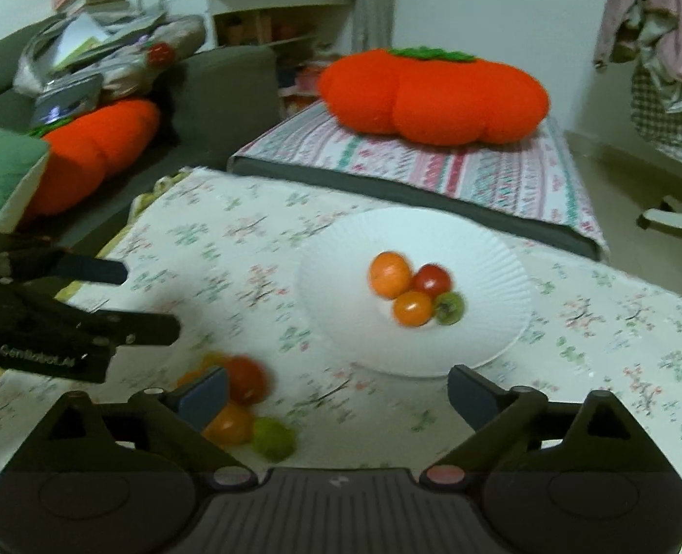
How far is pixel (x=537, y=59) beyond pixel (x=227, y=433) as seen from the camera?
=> Depth difference is 1.107m.
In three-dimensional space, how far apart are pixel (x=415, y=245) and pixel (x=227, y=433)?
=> Around 0.257m, point to point.
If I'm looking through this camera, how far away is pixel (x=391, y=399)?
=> It's about 0.264m away.
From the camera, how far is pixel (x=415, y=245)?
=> It's about 0.374m away.
